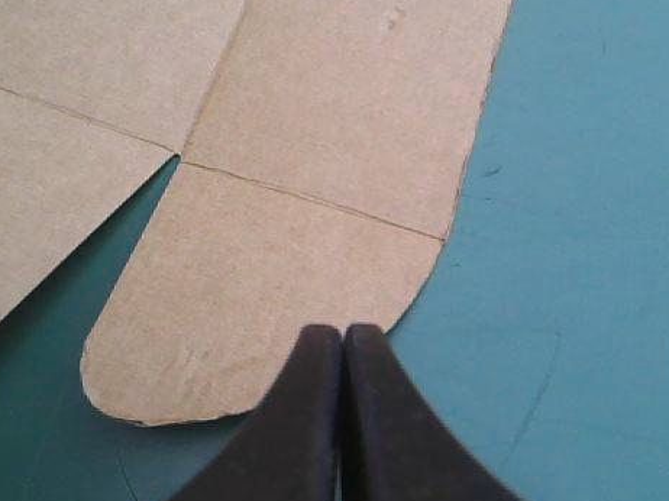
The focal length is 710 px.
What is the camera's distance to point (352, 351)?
0.108m

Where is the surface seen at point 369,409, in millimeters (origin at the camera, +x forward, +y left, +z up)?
(92, -4, -20)

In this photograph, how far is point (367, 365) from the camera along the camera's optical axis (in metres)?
0.103

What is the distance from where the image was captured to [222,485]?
75mm

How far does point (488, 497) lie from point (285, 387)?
0.105 feet

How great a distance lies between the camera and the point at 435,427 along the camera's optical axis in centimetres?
8.9

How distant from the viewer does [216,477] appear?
7.7 centimetres

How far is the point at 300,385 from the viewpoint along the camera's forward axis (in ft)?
0.319

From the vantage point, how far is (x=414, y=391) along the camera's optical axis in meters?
0.098

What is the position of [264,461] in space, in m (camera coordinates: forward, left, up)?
(0.080, 0.008, -0.023)

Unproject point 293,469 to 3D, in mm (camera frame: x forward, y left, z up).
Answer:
(78, 4, -23)

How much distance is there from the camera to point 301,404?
0.093m

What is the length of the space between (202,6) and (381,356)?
177 mm

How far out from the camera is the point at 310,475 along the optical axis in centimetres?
7.8
